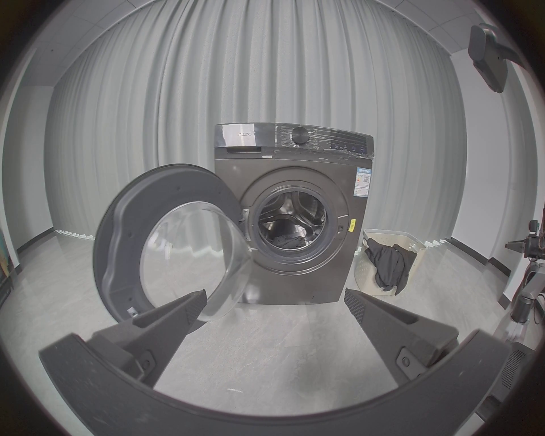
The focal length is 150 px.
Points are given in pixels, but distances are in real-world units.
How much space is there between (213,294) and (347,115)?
130.4 cm

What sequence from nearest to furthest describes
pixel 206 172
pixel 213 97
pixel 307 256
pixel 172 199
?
pixel 172 199 < pixel 206 172 < pixel 307 256 < pixel 213 97

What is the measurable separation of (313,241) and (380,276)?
424 mm

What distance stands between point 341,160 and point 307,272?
1.620 feet

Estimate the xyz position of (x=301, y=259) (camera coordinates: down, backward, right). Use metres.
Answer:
(0.184, -0.625, 0.129)

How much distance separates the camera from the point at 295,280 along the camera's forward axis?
657 millimetres

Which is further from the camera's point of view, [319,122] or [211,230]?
[319,122]

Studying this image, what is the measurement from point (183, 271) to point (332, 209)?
1.752 feet

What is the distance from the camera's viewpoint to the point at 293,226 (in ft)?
2.941

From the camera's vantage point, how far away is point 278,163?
0.492 metres

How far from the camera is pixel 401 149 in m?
0.949

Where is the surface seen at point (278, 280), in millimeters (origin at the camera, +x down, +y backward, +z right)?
(296, -657, 30)

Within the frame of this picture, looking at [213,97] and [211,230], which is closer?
[211,230]

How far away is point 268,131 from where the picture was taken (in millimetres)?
455

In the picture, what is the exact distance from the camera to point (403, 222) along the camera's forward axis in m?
1.169

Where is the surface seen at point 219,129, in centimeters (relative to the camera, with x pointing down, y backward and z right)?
(-30.4, -45.2, -18.2)

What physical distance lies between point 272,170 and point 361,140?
0.355 m

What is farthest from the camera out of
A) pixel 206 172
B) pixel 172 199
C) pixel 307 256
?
pixel 307 256

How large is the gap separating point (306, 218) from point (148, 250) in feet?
2.556

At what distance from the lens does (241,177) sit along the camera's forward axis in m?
0.510

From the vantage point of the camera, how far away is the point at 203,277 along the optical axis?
1.253ft

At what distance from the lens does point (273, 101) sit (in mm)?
863

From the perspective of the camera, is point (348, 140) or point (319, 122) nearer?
point (348, 140)
